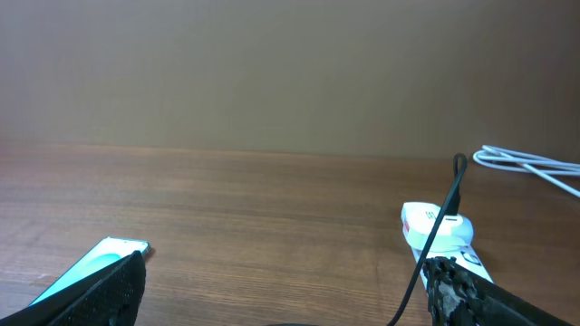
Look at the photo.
Operator: Does reaching the phone at (113, 248) mean moving the hand left or right?
Robot: Left, judging by the image.
Operator: i need the depth for the phone at (113, 248)
Robot: Depth: 35.9 centimetres.
